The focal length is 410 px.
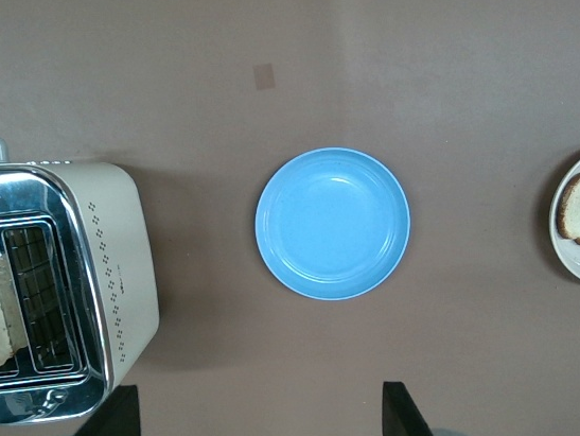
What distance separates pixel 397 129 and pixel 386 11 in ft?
0.471

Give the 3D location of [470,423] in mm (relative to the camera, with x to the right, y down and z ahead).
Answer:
(271, 309, 599)

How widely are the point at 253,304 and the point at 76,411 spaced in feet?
0.804

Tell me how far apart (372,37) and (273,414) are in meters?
0.532

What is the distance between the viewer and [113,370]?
1.301 feet

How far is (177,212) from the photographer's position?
54.3cm

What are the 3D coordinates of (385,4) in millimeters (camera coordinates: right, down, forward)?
(117, -261, 512)

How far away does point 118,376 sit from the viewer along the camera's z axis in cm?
40.6

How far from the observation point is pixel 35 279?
1.261ft

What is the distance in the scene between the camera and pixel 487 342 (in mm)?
580

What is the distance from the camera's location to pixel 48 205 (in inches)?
14.04

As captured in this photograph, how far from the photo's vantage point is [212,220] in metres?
0.545

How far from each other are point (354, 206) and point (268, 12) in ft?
0.859

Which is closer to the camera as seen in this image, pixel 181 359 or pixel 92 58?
pixel 92 58

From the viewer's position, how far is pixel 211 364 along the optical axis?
576 millimetres

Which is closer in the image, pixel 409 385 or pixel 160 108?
pixel 160 108

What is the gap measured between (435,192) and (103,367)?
443 millimetres

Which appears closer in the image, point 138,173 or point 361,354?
point 138,173

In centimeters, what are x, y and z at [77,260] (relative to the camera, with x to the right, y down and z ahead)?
(-19.1, 3.8, 36.7)

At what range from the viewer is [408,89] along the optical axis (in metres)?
0.527

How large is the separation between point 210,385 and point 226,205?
0.263 meters
